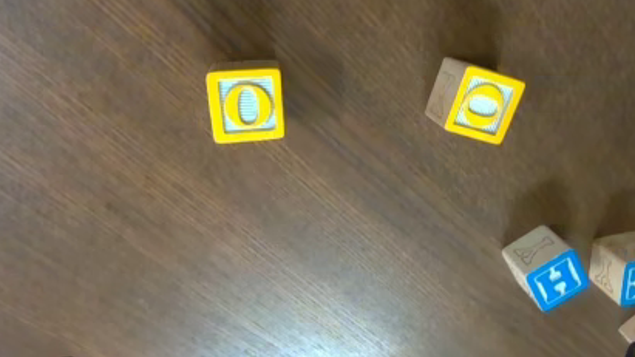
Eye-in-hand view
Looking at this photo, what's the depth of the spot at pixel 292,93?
24.5 centimeters
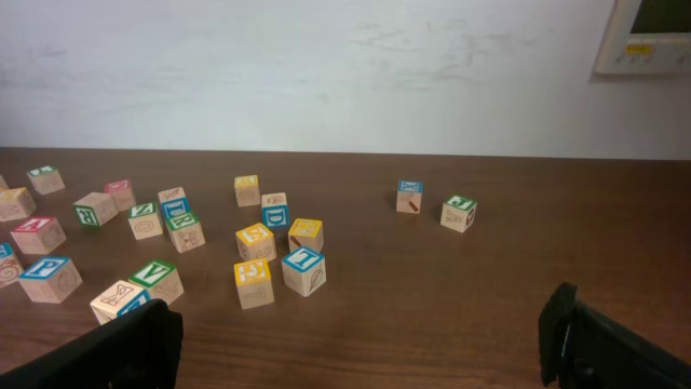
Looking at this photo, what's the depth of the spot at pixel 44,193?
51.4 centimeters
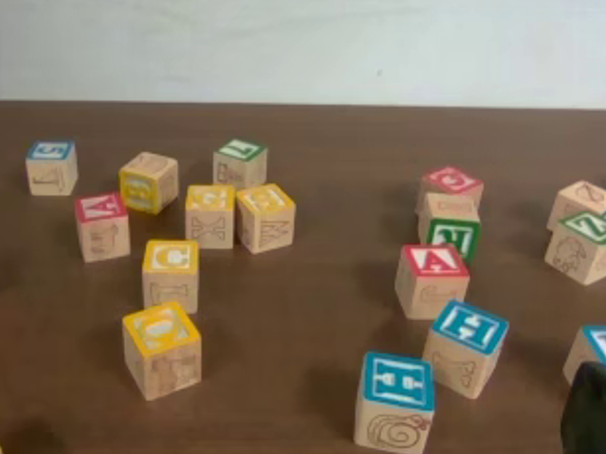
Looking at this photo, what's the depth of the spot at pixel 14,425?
28.7 centimeters
